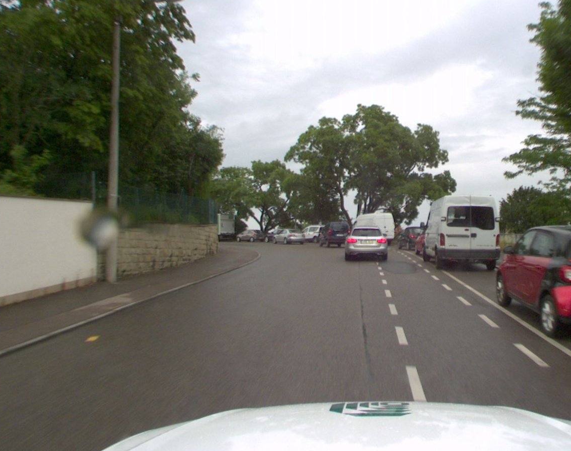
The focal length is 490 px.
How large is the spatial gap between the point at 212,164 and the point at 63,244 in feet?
35.8

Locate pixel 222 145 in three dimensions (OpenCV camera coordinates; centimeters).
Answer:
(-279, -381, 2396)

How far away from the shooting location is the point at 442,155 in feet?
150

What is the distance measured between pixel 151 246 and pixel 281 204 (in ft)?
165

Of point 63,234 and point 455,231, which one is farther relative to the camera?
point 455,231

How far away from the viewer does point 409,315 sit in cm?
775

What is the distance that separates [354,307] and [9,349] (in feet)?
16.6

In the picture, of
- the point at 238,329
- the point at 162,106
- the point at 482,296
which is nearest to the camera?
the point at 238,329

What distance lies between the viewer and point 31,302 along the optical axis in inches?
444

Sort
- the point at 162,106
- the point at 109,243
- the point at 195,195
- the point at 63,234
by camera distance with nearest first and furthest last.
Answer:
the point at 63,234, the point at 109,243, the point at 162,106, the point at 195,195

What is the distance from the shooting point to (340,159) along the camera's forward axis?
157 ft

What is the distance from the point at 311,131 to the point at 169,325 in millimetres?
43376

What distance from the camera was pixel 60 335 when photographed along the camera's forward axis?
8.23m

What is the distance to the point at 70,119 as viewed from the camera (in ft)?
52.1

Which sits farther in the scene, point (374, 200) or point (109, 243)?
point (374, 200)

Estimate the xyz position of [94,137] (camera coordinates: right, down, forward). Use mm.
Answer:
(-5012, -2383, 14216)

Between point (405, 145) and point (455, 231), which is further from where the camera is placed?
point (405, 145)

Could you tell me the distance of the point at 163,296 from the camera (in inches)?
473

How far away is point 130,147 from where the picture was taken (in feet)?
56.6

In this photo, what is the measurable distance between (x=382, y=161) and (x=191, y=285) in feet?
103

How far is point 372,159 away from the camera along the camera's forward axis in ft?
138

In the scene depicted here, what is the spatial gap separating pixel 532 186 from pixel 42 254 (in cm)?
3597

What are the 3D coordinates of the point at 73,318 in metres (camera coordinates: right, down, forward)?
(-3.60, 1.61, 9.27)
